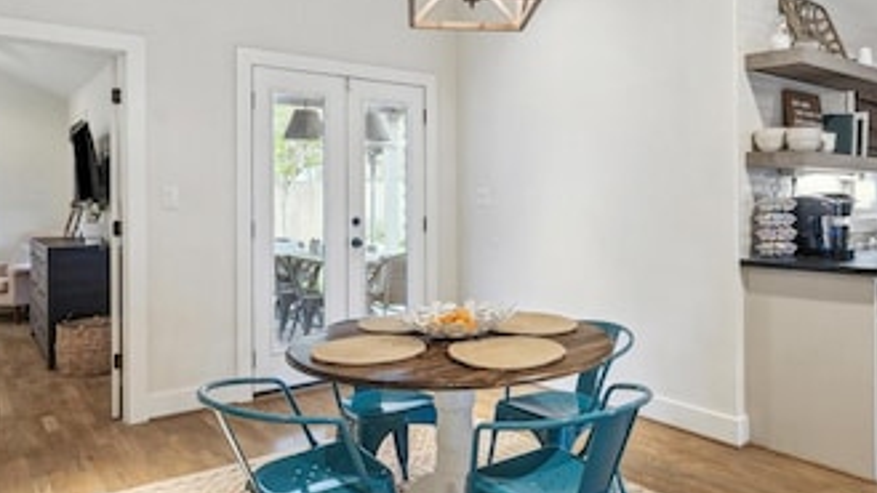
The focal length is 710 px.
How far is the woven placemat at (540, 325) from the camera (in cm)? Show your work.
Opposite edges: (495, 322), (578, 326)
Actual span ~ 29.9 cm
Apparent span = sqrt((578 - 495)**2 + (326 - 322)**2) = 83 px
Depth = focal length * actual span / apparent span = 710 * 29.9 / 83 = 255.8 cm
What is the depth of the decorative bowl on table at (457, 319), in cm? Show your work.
Opposite edges: (411, 317), (511, 315)
Actual span ~ 34.8 cm
Apparent span = sqrt((511 - 411)**2 + (317 - 315)**2) = 100 px
Depth = focal length * actual span / apparent span = 710 * 34.8 / 100 = 247.1 cm
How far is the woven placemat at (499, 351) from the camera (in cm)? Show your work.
Opposite edges: (447, 353), (566, 353)
Actual span ~ 35.7 cm
Apparent span = 566 - 447 = 119 px
Depth = focal length * actual span / apparent span = 710 * 35.7 / 119 = 213.0 cm
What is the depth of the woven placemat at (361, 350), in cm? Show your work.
Opposite edges: (309, 354), (426, 346)
Actual span ~ 36.1 cm
Apparent span = sqrt((426 - 309)**2 + (354 - 346)**2) = 117 px
Depth = focal length * actual span / apparent span = 710 * 36.1 / 117 = 219.1 cm
